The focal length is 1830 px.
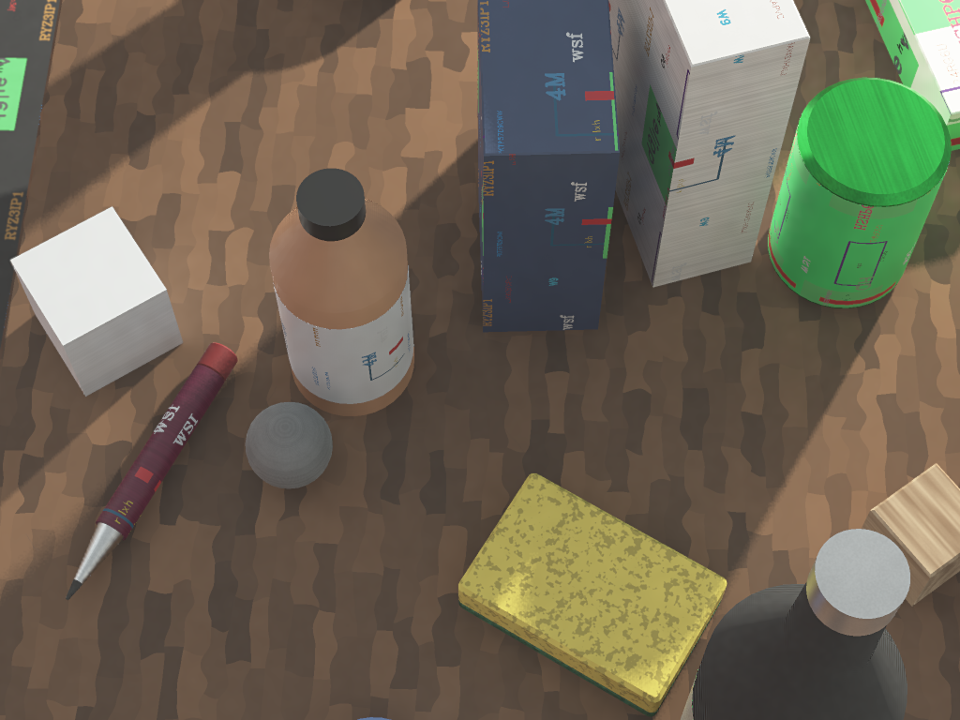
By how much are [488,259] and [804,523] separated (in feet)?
0.671

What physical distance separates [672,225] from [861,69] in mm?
193

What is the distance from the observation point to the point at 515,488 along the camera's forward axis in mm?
913

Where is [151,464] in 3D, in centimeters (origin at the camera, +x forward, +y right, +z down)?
(90.1, -16.2, 5.2)

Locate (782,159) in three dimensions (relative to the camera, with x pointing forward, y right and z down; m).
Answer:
(1.001, 0.166, -0.110)

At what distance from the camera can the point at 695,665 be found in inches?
34.34

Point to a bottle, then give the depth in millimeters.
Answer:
[343, 296], 828 millimeters

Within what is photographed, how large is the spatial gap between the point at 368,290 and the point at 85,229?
6.81 inches

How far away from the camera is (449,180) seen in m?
0.995

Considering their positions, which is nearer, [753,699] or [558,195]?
[753,699]

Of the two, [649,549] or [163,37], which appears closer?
[649,549]

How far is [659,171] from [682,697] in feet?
0.831

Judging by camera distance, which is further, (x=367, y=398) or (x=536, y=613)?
(x=367, y=398)

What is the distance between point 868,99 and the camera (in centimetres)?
88.6

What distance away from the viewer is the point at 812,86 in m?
1.023

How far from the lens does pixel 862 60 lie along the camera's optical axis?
40.61 inches

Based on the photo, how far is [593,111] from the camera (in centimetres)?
81.3

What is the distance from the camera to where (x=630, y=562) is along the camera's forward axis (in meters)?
0.868
